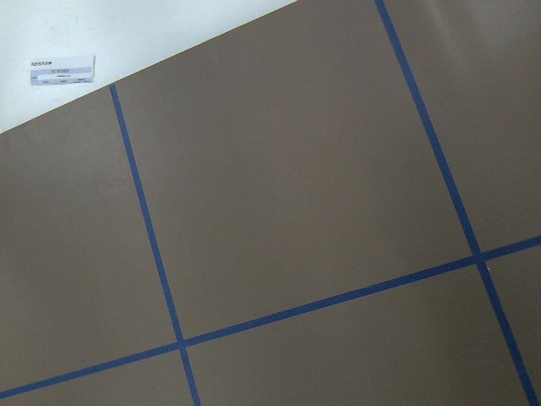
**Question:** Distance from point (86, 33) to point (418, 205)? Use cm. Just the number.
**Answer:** 67.9

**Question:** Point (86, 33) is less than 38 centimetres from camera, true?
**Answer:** No.

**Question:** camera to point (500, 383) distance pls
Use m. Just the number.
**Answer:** 0.459

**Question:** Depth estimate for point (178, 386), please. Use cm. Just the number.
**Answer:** 54.8

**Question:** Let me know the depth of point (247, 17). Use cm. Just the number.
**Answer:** 67.1

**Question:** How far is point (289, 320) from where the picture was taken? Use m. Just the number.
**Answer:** 0.519

